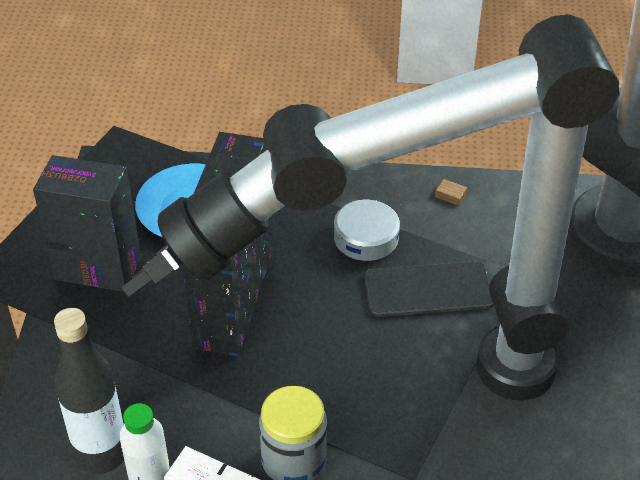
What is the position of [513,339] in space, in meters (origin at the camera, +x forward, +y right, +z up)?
(1.278, 0.211, -0.109)

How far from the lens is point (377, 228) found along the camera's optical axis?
1500 millimetres

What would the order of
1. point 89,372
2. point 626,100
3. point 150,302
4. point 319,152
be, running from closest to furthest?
point 319,152
point 89,372
point 626,100
point 150,302

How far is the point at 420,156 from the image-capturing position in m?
2.824

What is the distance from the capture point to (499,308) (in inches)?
51.00

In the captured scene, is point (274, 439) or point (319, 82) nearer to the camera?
point (274, 439)

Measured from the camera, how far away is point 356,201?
1.533 metres

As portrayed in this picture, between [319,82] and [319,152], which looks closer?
[319,152]

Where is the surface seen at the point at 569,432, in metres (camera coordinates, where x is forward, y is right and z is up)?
(1.330, 0.284, -0.219)

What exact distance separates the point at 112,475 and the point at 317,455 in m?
0.231

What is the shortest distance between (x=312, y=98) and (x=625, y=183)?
1636mm

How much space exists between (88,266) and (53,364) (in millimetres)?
131

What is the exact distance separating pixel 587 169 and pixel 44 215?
1.706 meters

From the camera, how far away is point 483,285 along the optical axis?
1469 mm

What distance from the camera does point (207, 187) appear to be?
1131mm

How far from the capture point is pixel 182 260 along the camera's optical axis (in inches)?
44.15

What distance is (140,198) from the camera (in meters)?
1.564
